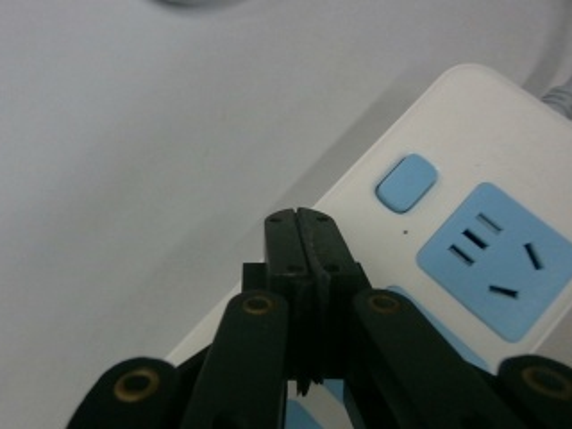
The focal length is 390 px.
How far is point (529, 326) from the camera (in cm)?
10.4
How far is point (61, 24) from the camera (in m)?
0.182
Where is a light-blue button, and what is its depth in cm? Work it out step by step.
Location: (406, 181)
Opposite edges: (385, 204), (428, 161)
Size in the image = sqrt((428 - 385)**2 + (204 - 161)**2) = 61 px
Real size ~ 1.9 cm
Depth = focal length * real size / size in the image = 390 * 1.9 / 61 = 12.1 cm
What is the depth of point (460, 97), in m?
0.124
